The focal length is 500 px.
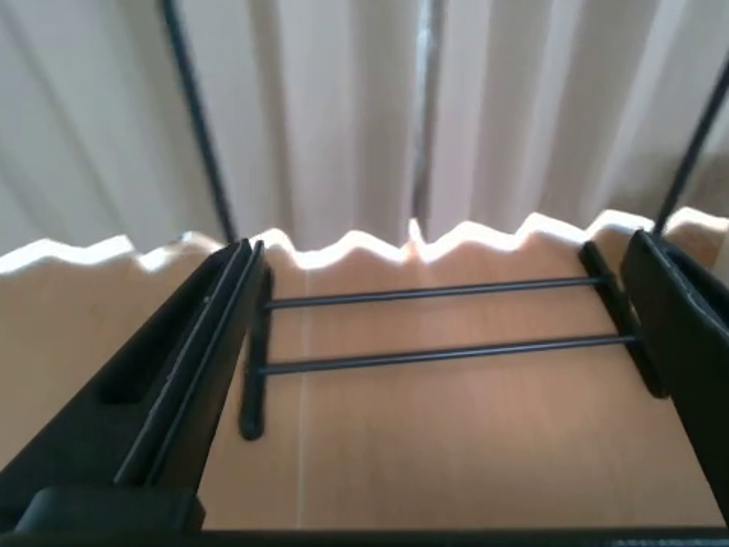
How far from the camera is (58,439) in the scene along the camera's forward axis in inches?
5.03

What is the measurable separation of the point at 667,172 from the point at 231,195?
1008 mm

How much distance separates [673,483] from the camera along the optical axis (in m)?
0.768

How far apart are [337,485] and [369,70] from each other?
73.5 cm

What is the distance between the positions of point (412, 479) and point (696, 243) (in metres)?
0.937

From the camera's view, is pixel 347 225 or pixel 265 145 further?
pixel 347 225

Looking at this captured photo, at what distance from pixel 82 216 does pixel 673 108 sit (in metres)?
1.327

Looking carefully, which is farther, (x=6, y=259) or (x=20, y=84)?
(x=6, y=259)

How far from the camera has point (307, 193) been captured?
3.545 ft

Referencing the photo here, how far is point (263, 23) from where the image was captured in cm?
85.2

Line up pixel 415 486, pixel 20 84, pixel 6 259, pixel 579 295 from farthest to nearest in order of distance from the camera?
pixel 6 259 > pixel 579 295 > pixel 20 84 > pixel 415 486

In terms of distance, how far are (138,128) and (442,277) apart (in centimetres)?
70.5

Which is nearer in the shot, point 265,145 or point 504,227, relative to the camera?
point 265,145

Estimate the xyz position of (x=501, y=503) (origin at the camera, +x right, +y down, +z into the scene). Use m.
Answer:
(0.218, 0.366, 0.771)

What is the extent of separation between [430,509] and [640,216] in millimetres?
915

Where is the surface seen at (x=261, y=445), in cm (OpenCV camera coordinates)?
(-17.5, 29.7, 87.4)

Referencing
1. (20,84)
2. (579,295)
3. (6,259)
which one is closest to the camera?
(20,84)

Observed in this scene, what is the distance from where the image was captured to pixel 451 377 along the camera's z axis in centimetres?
94.8

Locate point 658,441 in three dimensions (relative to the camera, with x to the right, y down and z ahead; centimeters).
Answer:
(51.3, 29.4, 82.3)

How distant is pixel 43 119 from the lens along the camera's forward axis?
98.5 centimetres

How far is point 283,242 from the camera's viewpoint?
1221mm

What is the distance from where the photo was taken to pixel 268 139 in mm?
1023

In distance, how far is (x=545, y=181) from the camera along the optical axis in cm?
116.0
